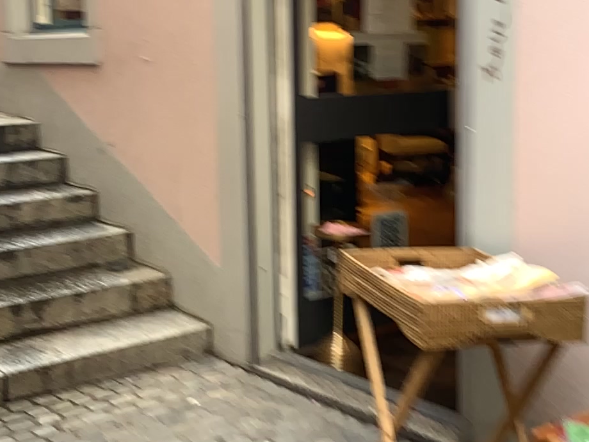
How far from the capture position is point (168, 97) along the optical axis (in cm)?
463

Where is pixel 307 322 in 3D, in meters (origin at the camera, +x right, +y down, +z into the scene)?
(0.05, 0.43, 4.34)

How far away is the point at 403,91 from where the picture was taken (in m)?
4.87

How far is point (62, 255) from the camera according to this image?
473 centimetres

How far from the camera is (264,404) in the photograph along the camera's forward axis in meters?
4.01

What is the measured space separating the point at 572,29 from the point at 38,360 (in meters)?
2.35

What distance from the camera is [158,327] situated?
4372 mm

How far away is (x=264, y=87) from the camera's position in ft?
13.7

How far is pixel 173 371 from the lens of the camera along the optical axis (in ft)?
14.3

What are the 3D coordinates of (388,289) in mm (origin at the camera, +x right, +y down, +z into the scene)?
(244, 175, 2681)

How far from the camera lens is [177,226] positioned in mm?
4701

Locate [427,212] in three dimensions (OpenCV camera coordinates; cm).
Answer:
(60, -4, 472)

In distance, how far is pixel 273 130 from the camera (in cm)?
419
